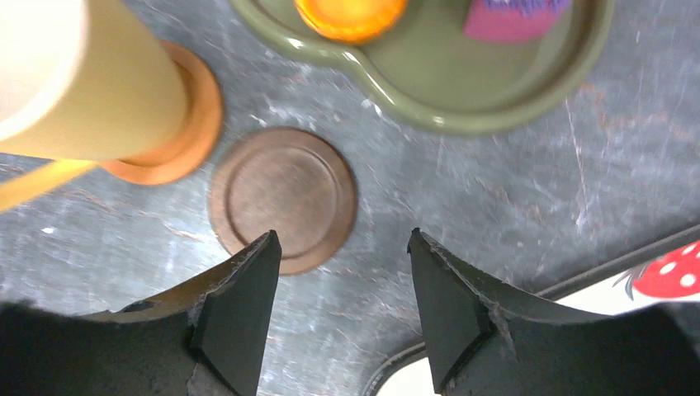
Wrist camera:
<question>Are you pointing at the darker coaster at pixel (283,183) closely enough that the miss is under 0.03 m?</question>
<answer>no</answer>
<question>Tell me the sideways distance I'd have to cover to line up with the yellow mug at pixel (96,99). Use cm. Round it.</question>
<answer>9 cm left</answer>
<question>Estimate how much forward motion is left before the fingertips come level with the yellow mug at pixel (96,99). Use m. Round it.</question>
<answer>0.03 m</answer>
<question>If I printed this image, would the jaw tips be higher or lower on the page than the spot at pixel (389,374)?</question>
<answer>higher</answer>
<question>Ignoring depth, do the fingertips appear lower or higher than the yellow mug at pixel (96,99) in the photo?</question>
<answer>lower</answer>
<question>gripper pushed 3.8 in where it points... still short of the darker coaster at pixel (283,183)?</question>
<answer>no</answer>
